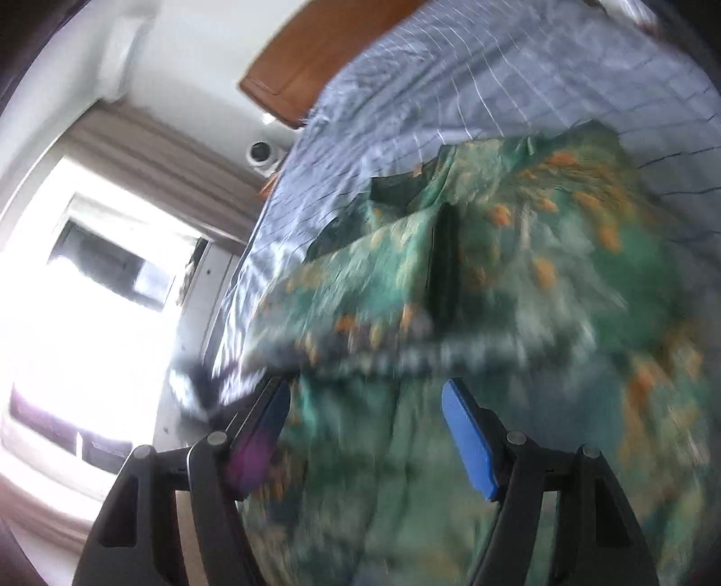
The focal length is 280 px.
- viewer distance to the point at x=475, y=121 (millimetres): 347
- farther object (the point at x=490, y=139 | the point at x=233, y=186): point at x=233, y=186
- the point at x=490, y=139 / the point at x=233, y=186 distance (millimetres): 2287
